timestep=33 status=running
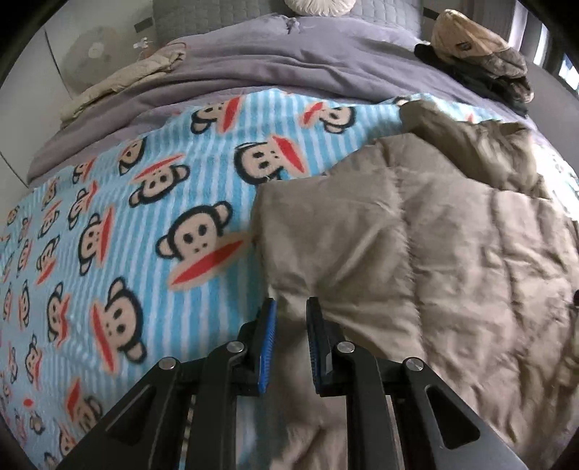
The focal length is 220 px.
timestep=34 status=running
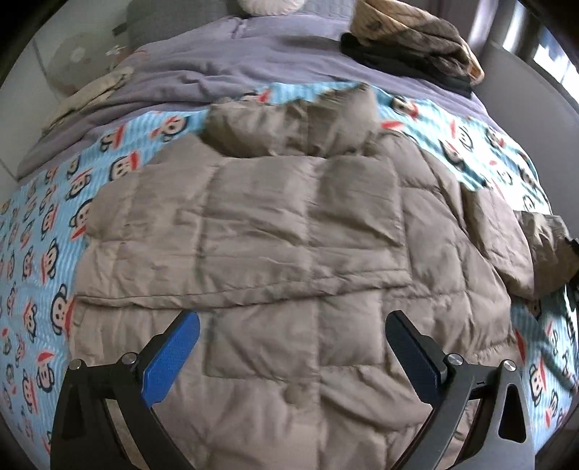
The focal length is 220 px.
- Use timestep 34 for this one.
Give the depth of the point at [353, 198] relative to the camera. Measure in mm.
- I'd estimate 193 millimeters.
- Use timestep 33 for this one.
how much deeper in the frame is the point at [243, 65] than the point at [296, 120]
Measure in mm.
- Roughly 80 millimeters farther from the camera.
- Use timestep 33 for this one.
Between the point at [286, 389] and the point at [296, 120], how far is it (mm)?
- 263 millimeters
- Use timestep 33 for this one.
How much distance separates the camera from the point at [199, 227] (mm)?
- Roughly 181 millimeters from the viewpoint.
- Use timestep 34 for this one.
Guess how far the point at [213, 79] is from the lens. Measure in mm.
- The point at [213, 79] sits about 361 millimeters away.
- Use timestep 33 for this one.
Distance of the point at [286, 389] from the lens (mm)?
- Roughly 100 millimeters from the viewpoint.
